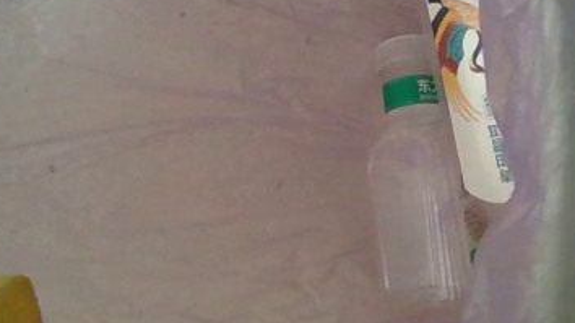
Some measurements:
1. Would the gripper be moving toward the green-labelled bottle if it traveled left?
no
2. gripper goes 50 cm forward, fingertips short of the green-labelled bottle?
no
3. Please say whether the bin at (145, 96) appears left or right of the printed carton at (466, 96) in the photo.
left
